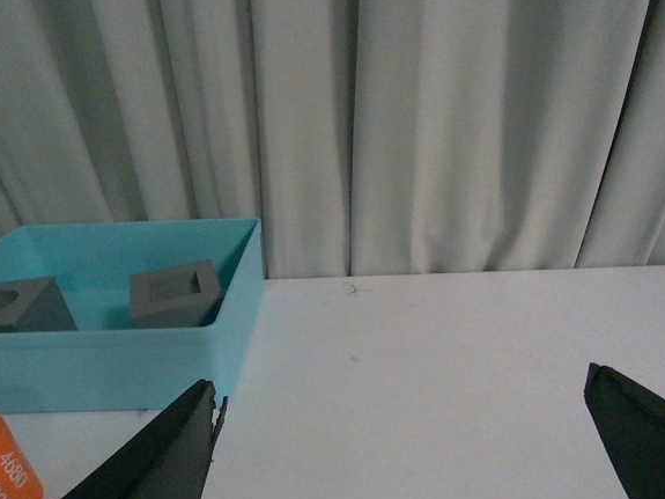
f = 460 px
What left-right shift would put the TCP in line with the blue box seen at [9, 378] in m?

Left 0.314 m

What left-right shift would put the TCP in line with the orange cylinder in m?

Left 0.255 m

How much does the wrist need to advance for the fingertips to be even with the blue box in m?

About 0.237 m

What forward advance puts the fingertips level with the orange cylinder in m?

About 0.136 m

